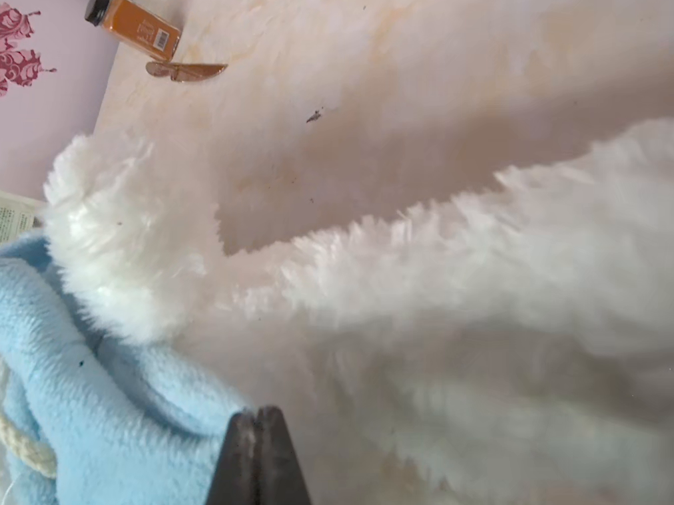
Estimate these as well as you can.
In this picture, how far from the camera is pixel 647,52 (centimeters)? It's 19.0 centimeters away.
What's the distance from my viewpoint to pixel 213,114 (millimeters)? It's roughly 409 millimeters from the lens.
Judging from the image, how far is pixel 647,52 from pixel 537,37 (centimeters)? About 4.4 centimeters, straight-line.
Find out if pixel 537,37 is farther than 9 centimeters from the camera yes
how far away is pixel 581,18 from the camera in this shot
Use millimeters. Roughly 207 millimeters.
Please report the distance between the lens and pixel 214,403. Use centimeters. 11.3 centimeters from the camera.
